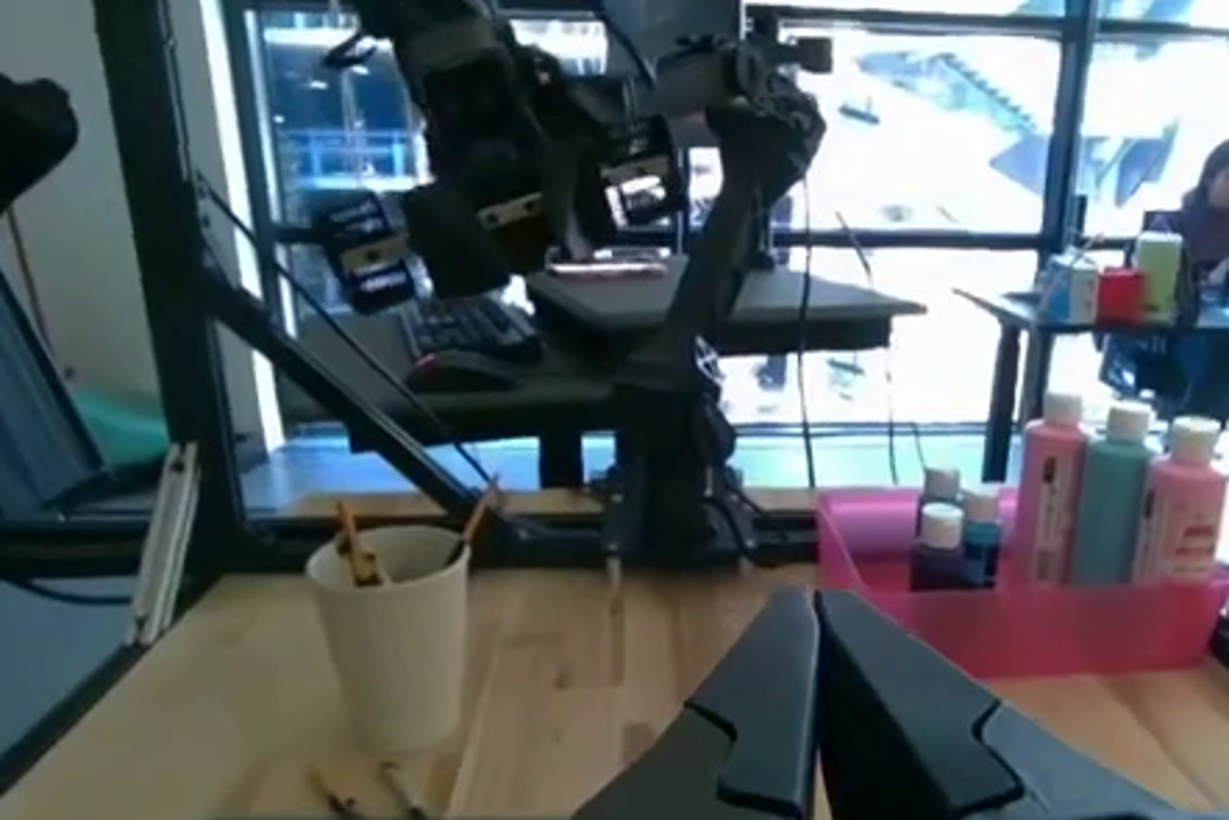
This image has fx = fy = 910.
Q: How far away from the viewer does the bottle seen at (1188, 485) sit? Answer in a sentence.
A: The camera is 563 millimeters from the bottle seen at (1188, 485).
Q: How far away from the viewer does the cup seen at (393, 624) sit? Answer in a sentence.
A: The camera is 462 millimeters from the cup seen at (393, 624).
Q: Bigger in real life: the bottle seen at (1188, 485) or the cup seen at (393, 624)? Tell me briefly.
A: Going with the cup.
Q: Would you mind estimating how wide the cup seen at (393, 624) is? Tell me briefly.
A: Best guess: 70 millimeters.
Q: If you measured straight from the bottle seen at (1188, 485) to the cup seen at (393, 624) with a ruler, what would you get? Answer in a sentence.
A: I'd say 474 millimeters.
